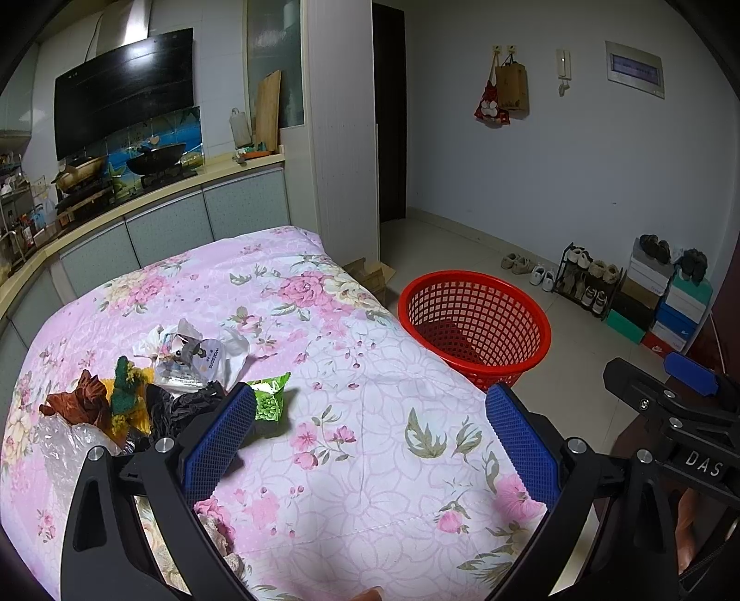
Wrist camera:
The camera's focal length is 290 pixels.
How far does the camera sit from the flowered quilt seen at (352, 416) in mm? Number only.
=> 215
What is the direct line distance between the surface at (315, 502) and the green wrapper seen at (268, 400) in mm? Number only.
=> 85
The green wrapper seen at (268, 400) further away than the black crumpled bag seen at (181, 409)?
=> yes
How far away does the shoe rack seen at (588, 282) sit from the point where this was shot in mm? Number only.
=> 1338
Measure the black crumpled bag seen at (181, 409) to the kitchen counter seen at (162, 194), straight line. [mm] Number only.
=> 1115
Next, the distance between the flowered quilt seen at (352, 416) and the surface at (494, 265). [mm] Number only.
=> 1861
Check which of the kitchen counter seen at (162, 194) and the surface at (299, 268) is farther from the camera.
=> kitchen counter seen at (162, 194)
